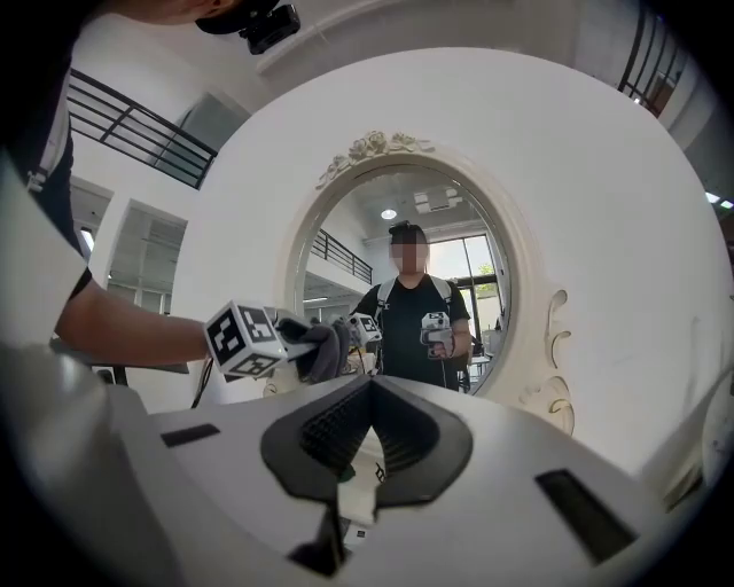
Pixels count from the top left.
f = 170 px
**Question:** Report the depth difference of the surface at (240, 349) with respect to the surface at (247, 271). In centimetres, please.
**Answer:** -29.8 centimetres.

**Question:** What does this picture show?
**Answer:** A fisheye view from a hand-held gripper shows a person reflected in an ornate mirror on a white wall while a second gripper holds a grey cloth against the glass.

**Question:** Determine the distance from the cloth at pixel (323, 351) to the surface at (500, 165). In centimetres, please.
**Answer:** 48.6 centimetres.

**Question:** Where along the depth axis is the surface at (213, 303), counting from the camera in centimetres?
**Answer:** 51.2 centimetres.

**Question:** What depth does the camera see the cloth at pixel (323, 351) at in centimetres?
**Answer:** 31.3 centimetres.

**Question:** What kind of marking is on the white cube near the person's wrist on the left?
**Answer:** It has black-and-white square marker patterns on its faces.

